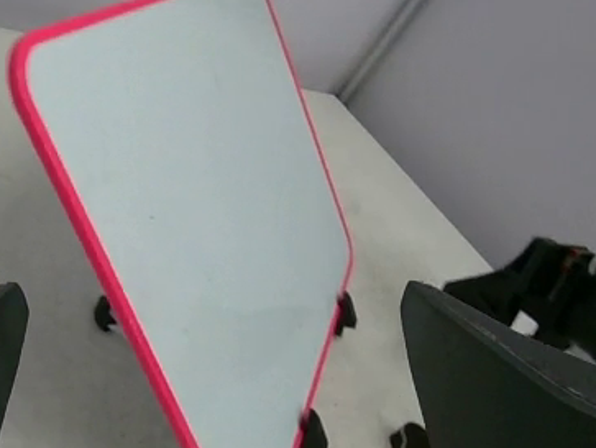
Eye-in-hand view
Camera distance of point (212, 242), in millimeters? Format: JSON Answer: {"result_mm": 347}
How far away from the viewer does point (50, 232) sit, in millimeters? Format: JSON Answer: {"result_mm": 437}
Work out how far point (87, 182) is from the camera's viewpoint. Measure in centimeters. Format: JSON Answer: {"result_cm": 25.5}
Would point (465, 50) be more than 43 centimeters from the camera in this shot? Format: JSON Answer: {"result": true}
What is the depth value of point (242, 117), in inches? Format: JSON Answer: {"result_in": 16.6}
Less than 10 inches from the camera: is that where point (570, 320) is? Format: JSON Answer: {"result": false}
